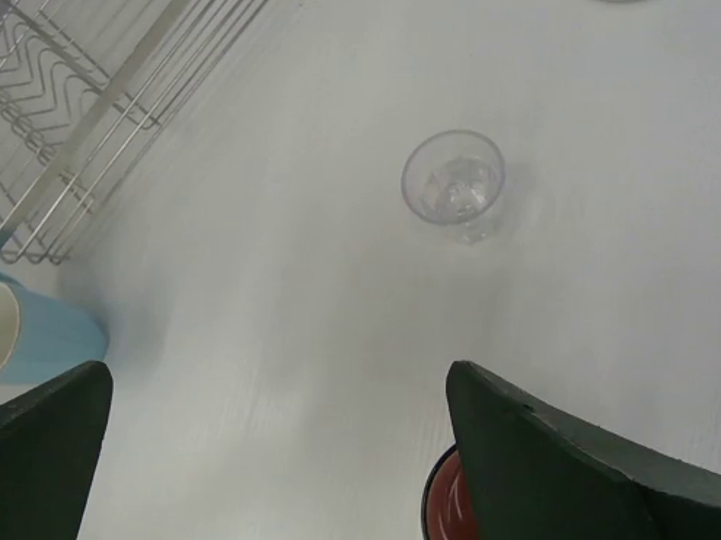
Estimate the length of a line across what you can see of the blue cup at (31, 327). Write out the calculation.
True size ~ 7.7 cm
Edges: (8, 383), (46, 295)
Size in pixels = sqrt((46 - 8)**2 + (383 - 295)**2) = 96 px
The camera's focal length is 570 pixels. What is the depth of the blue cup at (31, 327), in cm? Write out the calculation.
Depth = focal length * true size / size in pixels = 570 * 7.7 / 96 = 45.7 cm
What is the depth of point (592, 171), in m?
0.387
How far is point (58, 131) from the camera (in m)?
0.634
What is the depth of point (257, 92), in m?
0.527
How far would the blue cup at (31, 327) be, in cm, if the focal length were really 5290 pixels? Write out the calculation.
Depth = focal length * true size / size in pixels = 5290 * 7.7 / 96 = 424.3 cm
